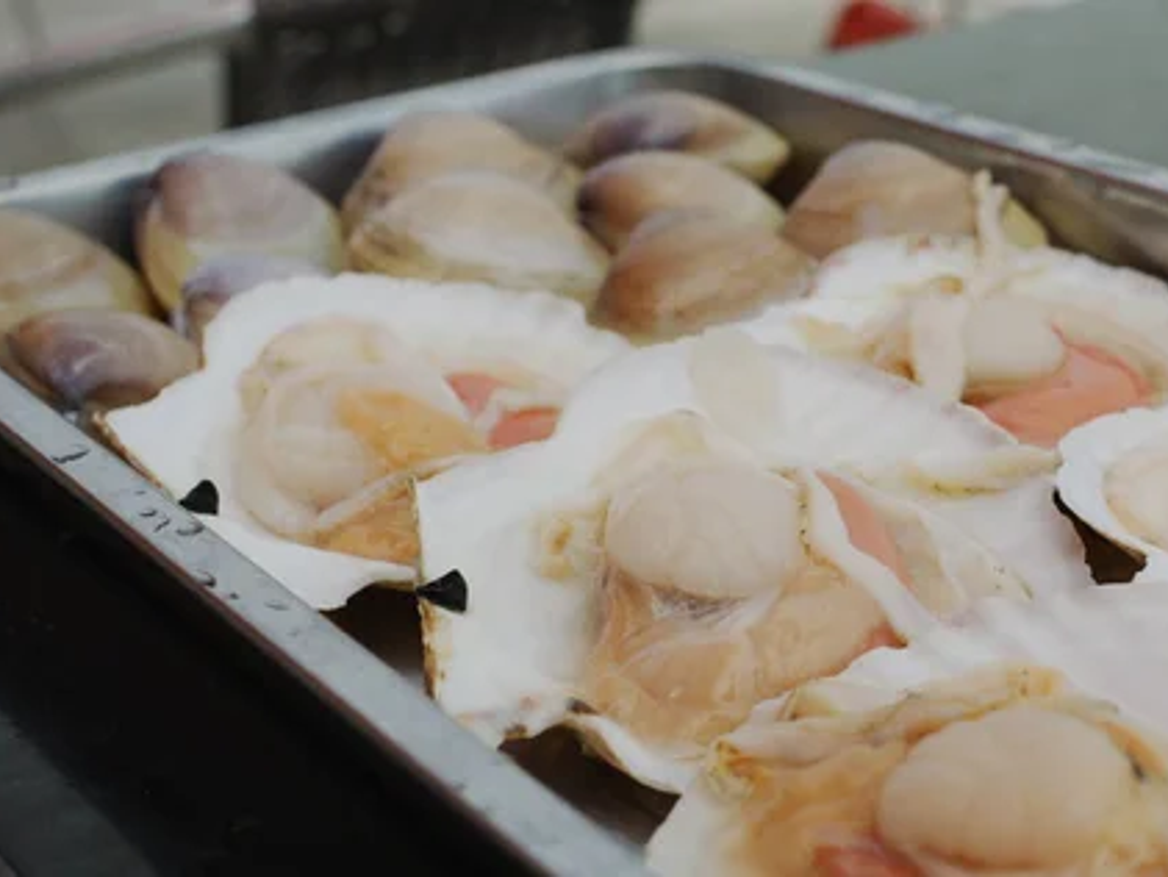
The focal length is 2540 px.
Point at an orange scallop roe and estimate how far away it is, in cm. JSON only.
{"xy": [1066, 395], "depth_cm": 48.7}
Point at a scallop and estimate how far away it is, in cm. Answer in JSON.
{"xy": [717, 545], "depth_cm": 40.2}
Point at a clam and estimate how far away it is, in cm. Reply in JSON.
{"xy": [891, 201], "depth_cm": 55.1}
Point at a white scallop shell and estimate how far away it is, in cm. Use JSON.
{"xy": [761, 428], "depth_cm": 45.6}
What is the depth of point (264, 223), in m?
0.561
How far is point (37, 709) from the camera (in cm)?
41.0
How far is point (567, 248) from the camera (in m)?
0.558
